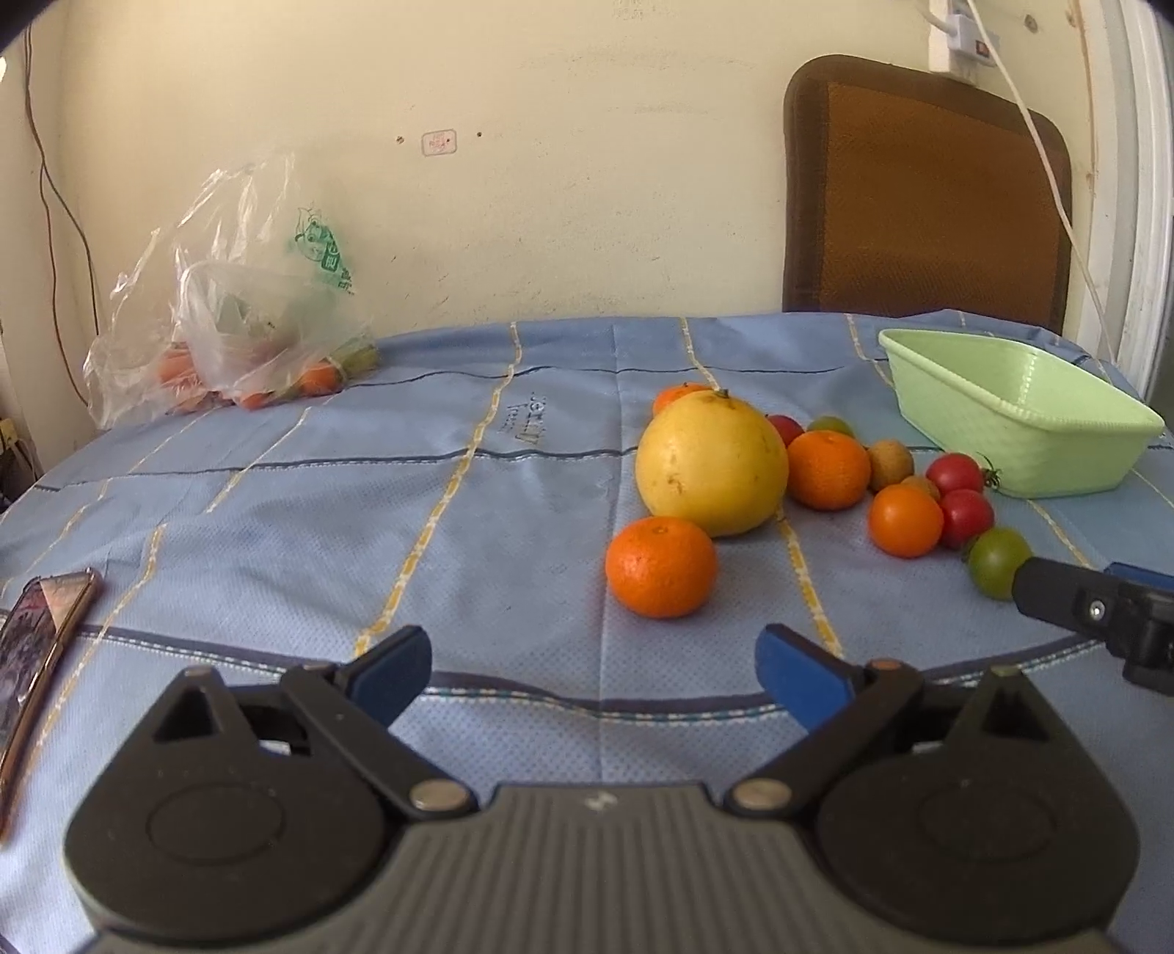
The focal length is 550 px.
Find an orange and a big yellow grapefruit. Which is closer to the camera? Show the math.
Orange: at (662, 561), depth ~ 17.7 cm
Big yellow grapefruit: at (711, 461), depth ~ 20.1 cm
Compare the depths: 17.7 < 20.1
Answer: orange
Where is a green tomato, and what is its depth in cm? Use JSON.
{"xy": [1000, 551], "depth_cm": 17.2}
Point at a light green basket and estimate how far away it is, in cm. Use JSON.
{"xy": [1057, 432], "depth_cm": 19.6}
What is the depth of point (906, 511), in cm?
19.6
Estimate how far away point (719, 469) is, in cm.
20.1
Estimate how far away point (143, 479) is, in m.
0.305
